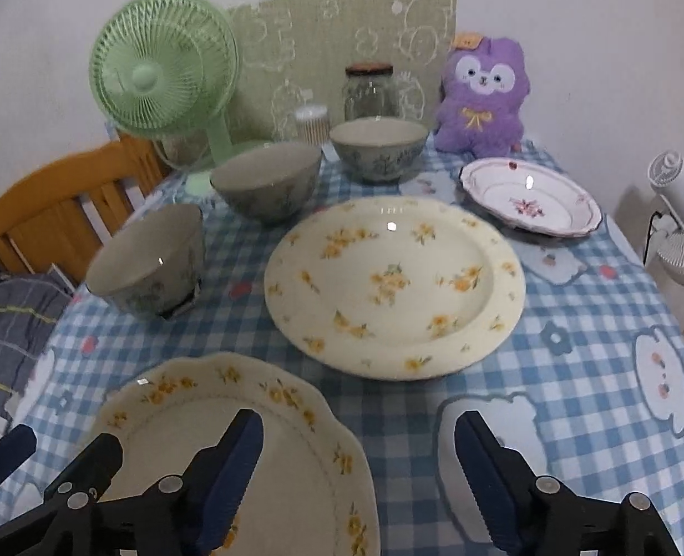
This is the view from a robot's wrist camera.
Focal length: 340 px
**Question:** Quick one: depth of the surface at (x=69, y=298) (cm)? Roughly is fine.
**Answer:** 74 centimeters

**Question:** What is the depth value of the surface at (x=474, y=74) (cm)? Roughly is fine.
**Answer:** 42 centimeters

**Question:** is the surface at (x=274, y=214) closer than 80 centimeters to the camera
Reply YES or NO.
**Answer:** YES

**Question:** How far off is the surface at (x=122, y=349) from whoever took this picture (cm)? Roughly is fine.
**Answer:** 28 centimeters

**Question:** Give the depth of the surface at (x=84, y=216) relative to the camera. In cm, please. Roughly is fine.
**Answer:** 69 centimeters

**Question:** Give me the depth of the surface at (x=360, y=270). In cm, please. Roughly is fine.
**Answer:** 30 centimeters

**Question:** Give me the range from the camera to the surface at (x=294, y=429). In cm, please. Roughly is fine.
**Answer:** 19 centimeters

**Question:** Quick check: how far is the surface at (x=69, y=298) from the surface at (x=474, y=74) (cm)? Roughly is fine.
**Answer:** 107 centimeters

